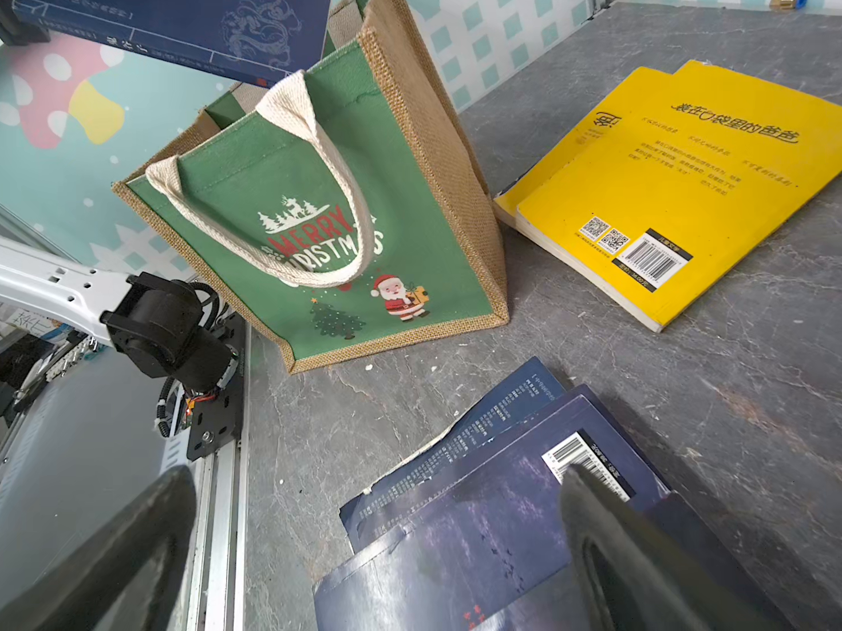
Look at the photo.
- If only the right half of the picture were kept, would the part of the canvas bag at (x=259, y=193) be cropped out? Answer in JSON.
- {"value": "yes"}
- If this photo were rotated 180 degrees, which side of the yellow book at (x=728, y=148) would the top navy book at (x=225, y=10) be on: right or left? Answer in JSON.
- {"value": "right"}
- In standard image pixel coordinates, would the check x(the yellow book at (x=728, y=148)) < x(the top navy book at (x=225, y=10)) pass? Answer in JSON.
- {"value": "no"}
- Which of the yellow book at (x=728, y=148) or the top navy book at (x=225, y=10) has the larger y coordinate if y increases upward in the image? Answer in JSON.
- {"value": "the top navy book"}
